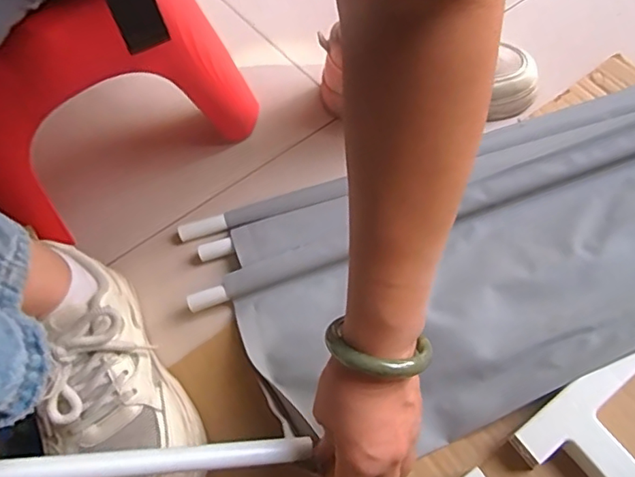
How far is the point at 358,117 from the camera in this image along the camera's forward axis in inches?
10.70

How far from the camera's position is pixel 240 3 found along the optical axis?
786 millimetres

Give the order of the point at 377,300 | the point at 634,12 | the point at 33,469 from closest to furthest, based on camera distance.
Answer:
the point at 377,300
the point at 33,469
the point at 634,12

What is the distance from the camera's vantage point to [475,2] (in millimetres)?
217

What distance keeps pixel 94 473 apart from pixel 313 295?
221 millimetres

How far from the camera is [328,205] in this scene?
1.682ft

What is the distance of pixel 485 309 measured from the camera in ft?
1.460

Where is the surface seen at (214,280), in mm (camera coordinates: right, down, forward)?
(-98, 42, 550)

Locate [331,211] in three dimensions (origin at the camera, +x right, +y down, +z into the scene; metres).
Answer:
(0.016, -0.025, 0.510)

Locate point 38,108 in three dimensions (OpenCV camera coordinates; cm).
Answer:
(-21.6, -10.3, 47.3)

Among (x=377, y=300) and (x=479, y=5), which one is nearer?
(x=479, y=5)

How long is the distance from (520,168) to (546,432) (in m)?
0.256

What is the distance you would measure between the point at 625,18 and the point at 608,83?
0.494 ft

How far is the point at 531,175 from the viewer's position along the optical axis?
500mm

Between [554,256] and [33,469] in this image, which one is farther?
[554,256]

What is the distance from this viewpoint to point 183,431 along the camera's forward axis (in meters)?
0.437

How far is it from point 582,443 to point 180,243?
42.0 cm

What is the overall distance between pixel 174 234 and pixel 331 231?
0.560ft

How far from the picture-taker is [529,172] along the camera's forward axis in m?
0.501

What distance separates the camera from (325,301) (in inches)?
19.65

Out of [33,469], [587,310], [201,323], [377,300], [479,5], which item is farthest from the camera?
[201,323]

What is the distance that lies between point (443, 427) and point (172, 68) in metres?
0.407

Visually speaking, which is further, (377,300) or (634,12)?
(634,12)
